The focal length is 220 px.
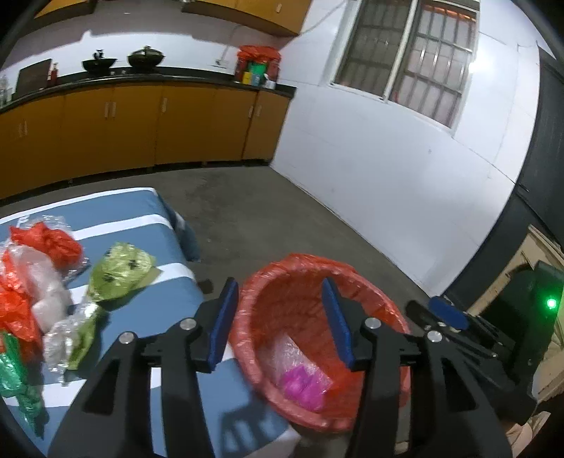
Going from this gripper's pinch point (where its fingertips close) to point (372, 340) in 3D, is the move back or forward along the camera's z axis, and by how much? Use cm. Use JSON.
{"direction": "back", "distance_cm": 6.3}

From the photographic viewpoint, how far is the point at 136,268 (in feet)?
0.771

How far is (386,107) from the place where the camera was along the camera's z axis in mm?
1164

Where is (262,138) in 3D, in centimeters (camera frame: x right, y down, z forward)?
(-17.6, -85.0, 187.6)

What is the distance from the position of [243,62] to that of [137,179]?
58.08 inches

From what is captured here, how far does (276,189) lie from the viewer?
1766mm

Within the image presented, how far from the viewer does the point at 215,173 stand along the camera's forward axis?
1712 mm

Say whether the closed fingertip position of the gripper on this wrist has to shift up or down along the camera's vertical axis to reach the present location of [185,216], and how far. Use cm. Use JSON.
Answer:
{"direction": "up", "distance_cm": 11.3}

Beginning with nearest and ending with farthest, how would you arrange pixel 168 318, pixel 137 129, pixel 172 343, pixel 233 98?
pixel 172 343
pixel 168 318
pixel 137 129
pixel 233 98

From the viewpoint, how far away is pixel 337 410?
26.6cm

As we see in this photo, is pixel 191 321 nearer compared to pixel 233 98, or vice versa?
pixel 191 321

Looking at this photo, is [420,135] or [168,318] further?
[420,135]

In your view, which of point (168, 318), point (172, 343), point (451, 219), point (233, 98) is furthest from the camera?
point (233, 98)

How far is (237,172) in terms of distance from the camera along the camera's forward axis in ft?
6.028

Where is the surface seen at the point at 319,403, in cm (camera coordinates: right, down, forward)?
(7.7, 34.9, 32.7)

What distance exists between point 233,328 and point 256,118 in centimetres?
183.8

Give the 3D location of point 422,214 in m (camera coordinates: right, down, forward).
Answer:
(0.887, -0.099, 1.146)

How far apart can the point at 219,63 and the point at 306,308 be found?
2243 mm

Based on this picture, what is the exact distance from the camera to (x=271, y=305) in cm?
35.5

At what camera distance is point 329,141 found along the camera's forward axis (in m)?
1.580

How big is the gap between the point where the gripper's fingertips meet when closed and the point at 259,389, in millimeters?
138

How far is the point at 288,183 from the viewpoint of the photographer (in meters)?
1.962

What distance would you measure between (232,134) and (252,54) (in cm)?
88.6

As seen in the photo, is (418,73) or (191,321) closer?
(191,321)

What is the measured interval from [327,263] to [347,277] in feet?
0.149

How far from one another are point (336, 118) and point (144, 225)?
5.212 ft

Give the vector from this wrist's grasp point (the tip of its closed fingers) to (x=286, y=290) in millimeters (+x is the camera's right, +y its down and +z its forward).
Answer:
(9, 66, 227)
